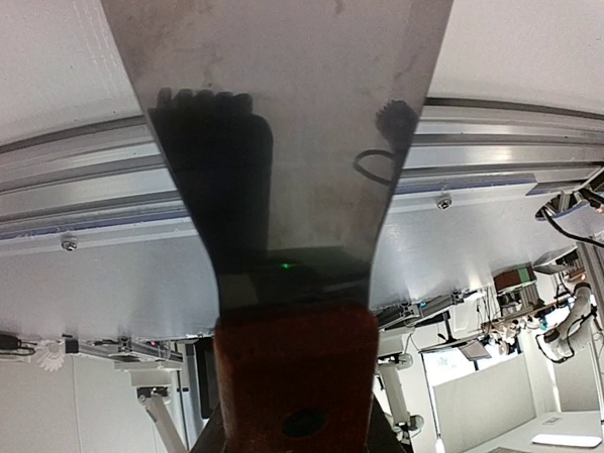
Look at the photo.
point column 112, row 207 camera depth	16.2 cm
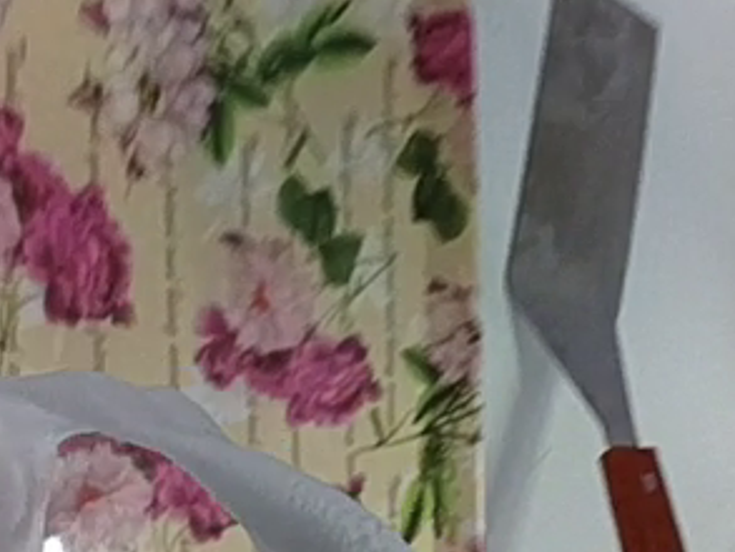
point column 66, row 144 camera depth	20.4 cm
